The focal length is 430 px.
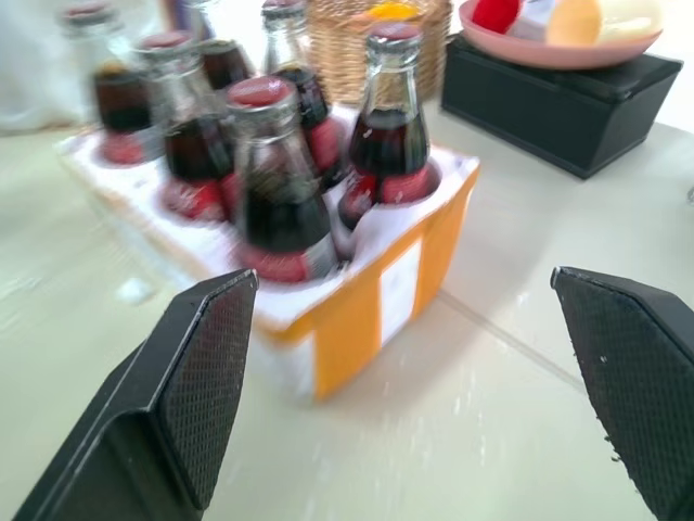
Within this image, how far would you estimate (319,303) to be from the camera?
0.192 meters

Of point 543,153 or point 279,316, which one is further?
point 543,153

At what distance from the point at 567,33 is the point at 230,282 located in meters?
0.430

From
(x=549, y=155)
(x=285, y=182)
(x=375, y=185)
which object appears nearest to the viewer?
(x=285, y=182)

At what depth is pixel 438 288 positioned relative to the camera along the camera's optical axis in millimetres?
299

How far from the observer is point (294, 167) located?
0.606ft

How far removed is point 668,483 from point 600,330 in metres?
0.027

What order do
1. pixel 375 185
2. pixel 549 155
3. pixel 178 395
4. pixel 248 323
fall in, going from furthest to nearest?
pixel 549 155 → pixel 375 185 → pixel 248 323 → pixel 178 395

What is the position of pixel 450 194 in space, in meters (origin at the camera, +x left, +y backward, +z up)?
(-0.061, -0.239, 0.036)

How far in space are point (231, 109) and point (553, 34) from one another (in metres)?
0.359

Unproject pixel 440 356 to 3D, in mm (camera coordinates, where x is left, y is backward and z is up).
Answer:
(-68, -292, -66)

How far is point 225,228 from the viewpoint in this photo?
0.233 m

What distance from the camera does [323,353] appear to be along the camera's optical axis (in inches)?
8.69

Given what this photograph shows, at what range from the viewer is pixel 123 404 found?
57mm

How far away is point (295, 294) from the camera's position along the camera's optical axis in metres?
0.195

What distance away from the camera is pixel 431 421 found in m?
0.261

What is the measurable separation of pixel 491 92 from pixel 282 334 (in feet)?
1.248

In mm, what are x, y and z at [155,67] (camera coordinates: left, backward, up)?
(92, -209, 95)

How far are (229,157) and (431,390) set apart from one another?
18.9 cm

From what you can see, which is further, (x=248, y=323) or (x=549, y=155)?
(x=549, y=155)

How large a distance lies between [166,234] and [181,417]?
0.612ft

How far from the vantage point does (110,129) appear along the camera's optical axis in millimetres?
279

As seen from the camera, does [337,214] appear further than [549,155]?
No
